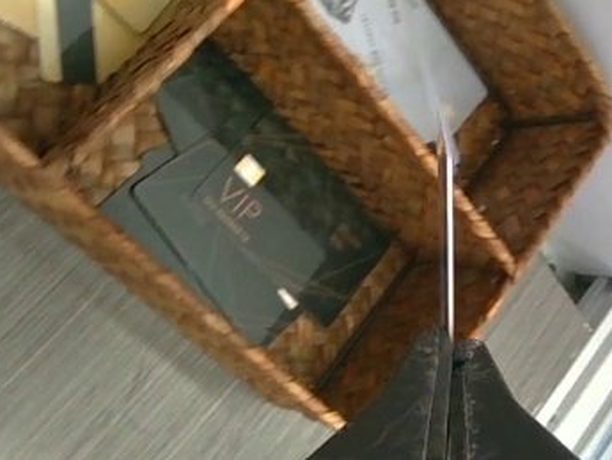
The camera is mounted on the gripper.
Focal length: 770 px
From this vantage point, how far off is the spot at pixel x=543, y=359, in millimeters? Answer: 424
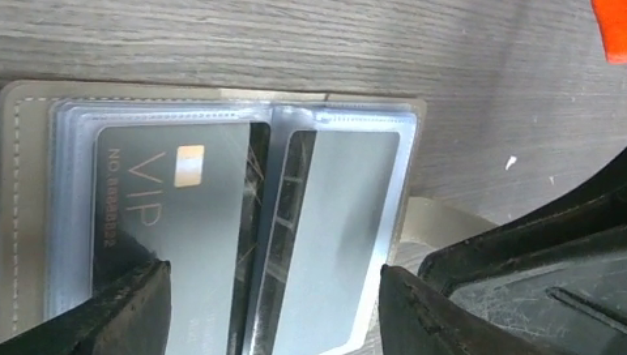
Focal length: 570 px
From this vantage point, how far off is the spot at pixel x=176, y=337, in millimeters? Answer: 164
